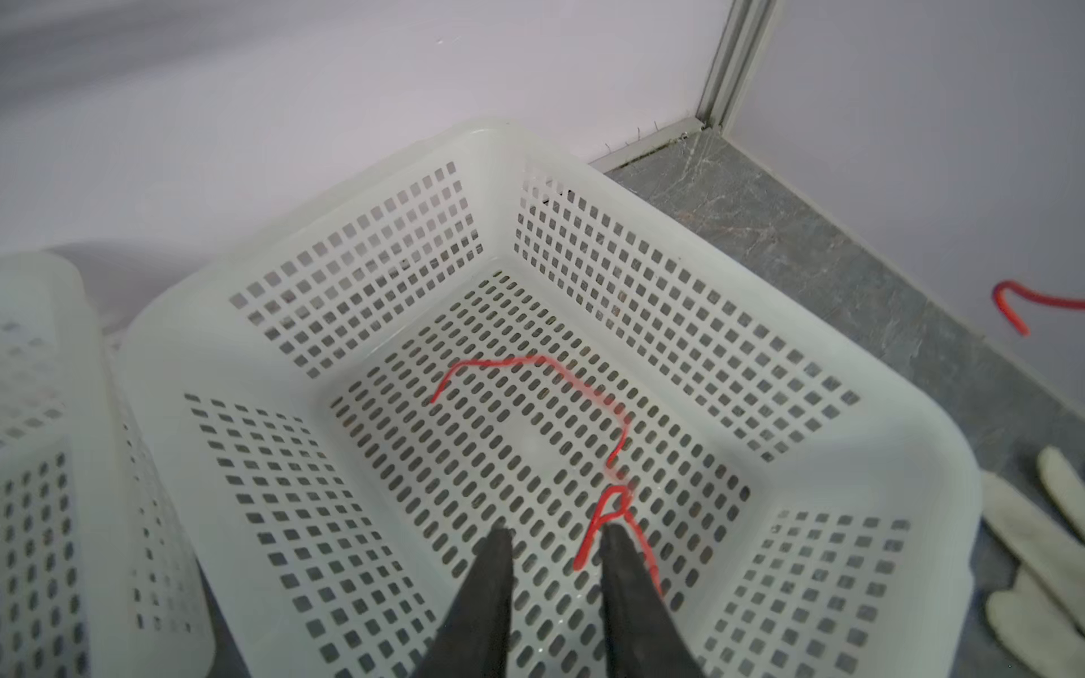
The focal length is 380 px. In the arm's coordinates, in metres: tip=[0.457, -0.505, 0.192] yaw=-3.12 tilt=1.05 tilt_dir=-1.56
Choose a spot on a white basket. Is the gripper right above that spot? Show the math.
White basket: at (800, 469)
Going straight down, the gripper lands at: (541, 583)
Gap right in the image ≈ 0.154 m
Gap up in the image ≈ 0.051 m
Image right, in the arm's axes = (cos(yaw), sin(yaw)) = (cos(-3.12), sin(-3.12)) = (-1.000, -0.022)
Image up, in the arm's axes = (-sin(yaw), cos(yaw)) = (0.022, -1.000)
Move = gap right × image right + gap up × image up = 0.154 × (-1.000, -0.022) + 0.051 × (0.022, -1.000) = (-0.153, -0.054) m
New position = tip + move = (0.457, -0.505) + (-0.153, -0.054) = (0.304, -0.559) m
Length of the move = √((-0.153)² + (-0.054)²) = 0.162 m
Lined up (within 0.02 m)? 0.162 ≥ 0.02, so no
